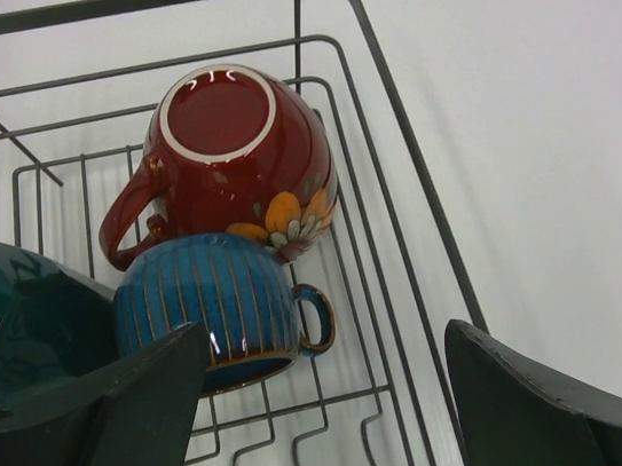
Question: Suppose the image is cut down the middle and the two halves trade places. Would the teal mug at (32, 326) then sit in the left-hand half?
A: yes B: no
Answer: B

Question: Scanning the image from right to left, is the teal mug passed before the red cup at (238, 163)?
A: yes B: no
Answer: B

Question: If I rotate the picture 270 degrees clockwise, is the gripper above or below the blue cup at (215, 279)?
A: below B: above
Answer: B

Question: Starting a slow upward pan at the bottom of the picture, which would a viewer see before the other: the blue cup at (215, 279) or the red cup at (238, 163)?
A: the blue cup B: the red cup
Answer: A

